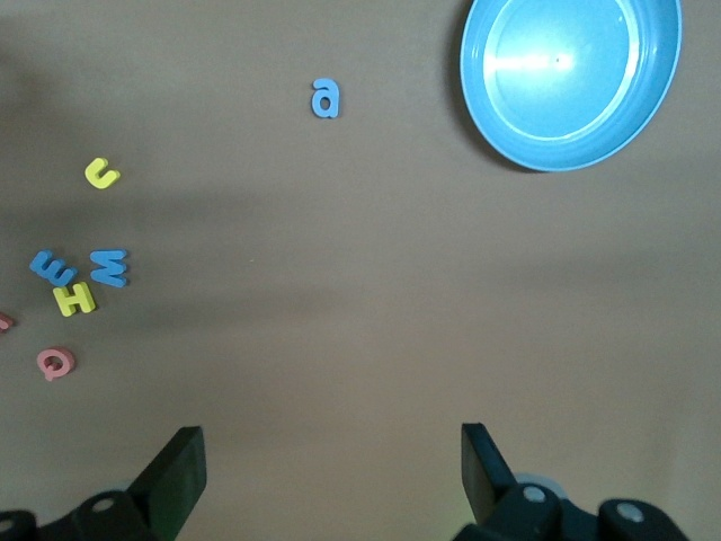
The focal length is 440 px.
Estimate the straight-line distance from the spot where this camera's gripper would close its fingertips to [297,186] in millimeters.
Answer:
299

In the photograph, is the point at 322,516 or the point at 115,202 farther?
the point at 322,516

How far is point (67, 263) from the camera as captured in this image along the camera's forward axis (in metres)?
0.430

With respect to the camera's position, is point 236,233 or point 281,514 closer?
point 236,233

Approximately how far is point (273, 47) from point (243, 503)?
51.4 centimetres

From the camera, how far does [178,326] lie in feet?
1.506

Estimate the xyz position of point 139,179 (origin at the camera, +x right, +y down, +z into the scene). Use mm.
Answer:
(-212, -88, 410)

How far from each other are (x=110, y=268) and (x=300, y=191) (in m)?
0.203

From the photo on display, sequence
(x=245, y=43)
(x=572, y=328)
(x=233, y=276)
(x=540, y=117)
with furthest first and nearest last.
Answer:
(x=572, y=328) → (x=233, y=276) → (x=540, y=117) → (x=245, y=43)

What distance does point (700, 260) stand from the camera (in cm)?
47.1

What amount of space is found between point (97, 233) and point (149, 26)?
19.7cm

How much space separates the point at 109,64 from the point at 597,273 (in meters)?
0.518

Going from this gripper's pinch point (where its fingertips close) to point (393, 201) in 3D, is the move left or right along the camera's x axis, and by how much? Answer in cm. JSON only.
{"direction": "right", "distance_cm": 4.1}

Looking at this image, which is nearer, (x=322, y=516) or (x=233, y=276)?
(x=233, y=276)

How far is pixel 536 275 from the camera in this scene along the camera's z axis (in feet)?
1.526

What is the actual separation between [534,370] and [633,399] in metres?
0.137

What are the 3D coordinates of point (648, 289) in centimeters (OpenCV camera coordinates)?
(31.6, 1.9, 47.8)

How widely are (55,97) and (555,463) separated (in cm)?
67.1

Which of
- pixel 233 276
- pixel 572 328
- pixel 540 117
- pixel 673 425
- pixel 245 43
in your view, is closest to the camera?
pixel 245 43

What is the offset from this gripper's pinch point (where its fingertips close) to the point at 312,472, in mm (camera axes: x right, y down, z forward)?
(-50, 184, 364)

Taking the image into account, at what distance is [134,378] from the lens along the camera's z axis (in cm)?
47.5

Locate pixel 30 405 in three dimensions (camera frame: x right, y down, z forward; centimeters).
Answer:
(-36.8, 14.7, 47.8)

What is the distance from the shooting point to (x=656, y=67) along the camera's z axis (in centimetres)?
39.0

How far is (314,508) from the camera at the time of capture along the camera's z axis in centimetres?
54.6

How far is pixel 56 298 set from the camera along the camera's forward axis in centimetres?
43.3

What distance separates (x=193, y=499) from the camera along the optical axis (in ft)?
0.448

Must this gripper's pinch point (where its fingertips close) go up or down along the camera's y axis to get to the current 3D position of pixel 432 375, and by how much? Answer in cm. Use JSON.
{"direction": "down", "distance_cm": 5.8}
